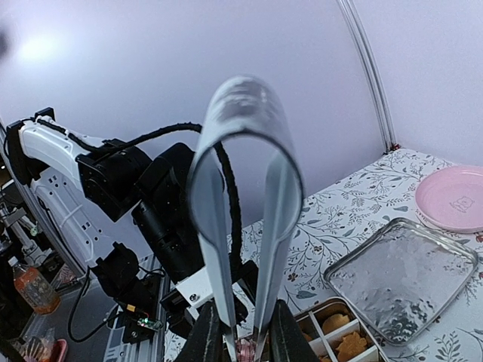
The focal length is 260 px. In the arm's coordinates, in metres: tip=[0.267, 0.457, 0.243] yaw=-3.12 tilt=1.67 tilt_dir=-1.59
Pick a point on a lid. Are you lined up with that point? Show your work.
Lid: at (403, 275)
Spot straight below the gripper: below the image
Gap right in the image ≈ 0.152 m
Gap up in the image ≈ 0.168 m
Image right, in the arm's axes = (cos(yaw), sin(yaw)) = (cos(-3.12), sin(-3.12)) = (-1.000, -0.022)
Image up, in the arm's axes = (-sin(yaw), cos(yaw)) = (0.022, -1.000)
Move = gap right × image right + gap up × image up = 0.152 × (-1.000, -0.022) + 0.168 × (0.022, -1.000) = (-0.148, -0.171) m
Target = tip + move = (0.267, 0.457) + (-0.148, -0.171) = (0.119, 0.286) m
Length of the move = √((-0.148)² + (-0.171)²) = 0.226 m
Lined up (within 0.02 m)? 0.226 ≥ 0.02, so no
